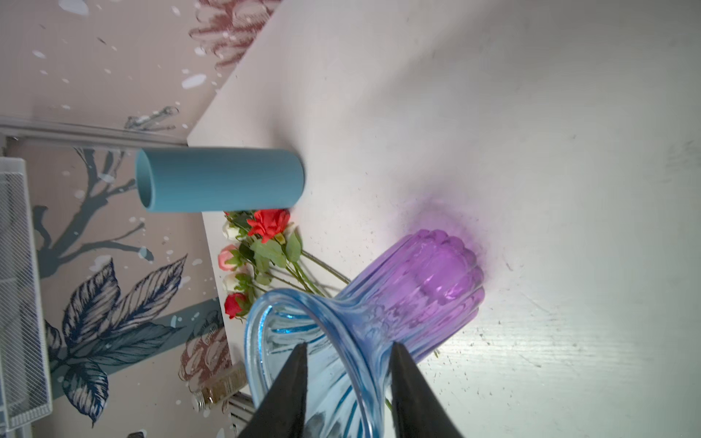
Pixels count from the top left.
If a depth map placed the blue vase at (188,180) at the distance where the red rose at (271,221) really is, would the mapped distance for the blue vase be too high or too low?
too high

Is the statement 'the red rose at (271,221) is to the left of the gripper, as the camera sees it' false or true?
true

